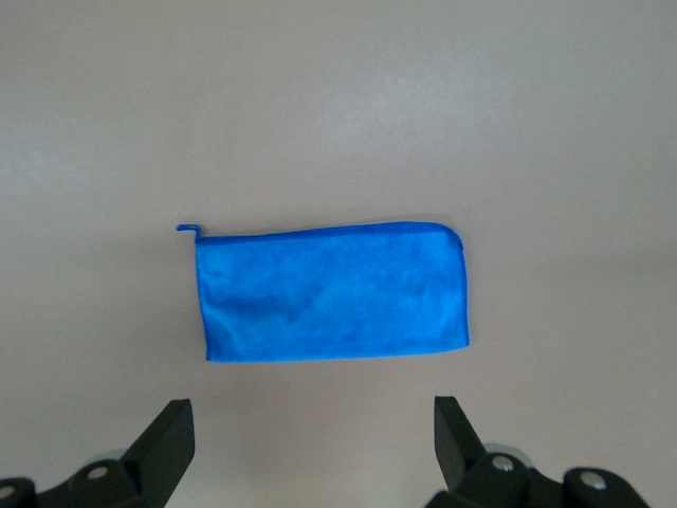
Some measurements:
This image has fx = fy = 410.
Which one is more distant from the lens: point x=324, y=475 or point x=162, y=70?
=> point x=324, y=475
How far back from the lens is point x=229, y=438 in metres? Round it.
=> 0.50
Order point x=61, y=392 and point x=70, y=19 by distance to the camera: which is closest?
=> point x=70, y=19
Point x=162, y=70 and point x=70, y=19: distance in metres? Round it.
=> 0.10
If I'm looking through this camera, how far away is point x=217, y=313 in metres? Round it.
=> 0.46
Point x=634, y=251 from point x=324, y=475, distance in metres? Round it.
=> 0.44
